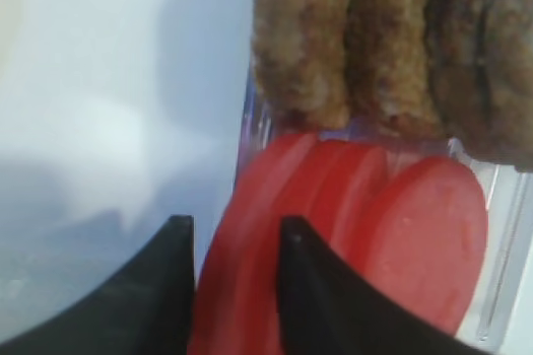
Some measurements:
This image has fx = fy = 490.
How far are the pincers' tips from the thin red tomato slice located at 358,173?
A) 4.1 cm
B) 7.4 cm
A
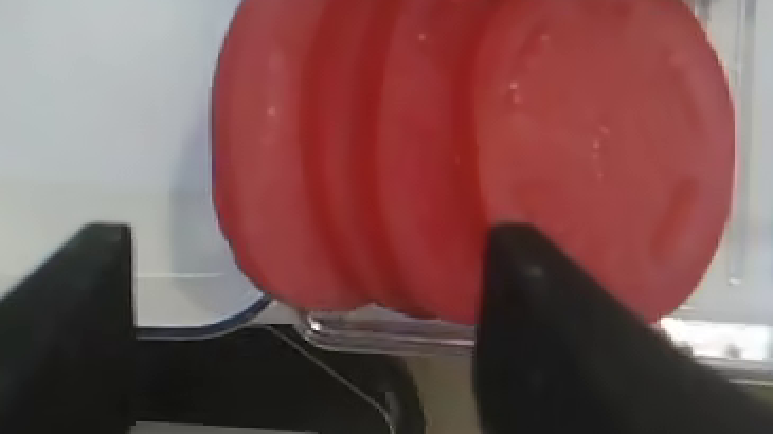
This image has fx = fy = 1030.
How far are the pincers' tips from the thin red tomato slice located at 424,178?
A) 12.8 cm
B) 9.1 cm
B
